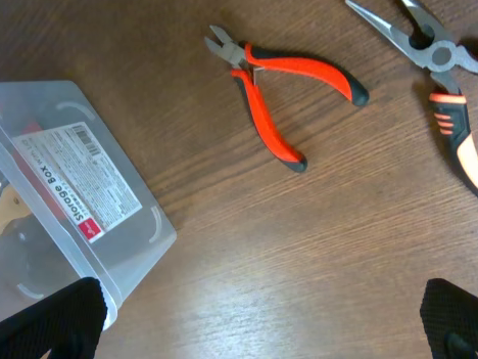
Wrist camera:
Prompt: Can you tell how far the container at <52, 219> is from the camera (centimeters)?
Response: Close to 20 centimeters.

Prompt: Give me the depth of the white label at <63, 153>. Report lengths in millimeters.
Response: Maybe 232 millimeters.

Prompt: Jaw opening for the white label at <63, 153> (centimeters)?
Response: Around 8 centimeters across.

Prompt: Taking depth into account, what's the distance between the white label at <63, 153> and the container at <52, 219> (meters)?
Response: Around 0.05 meters, point to point.

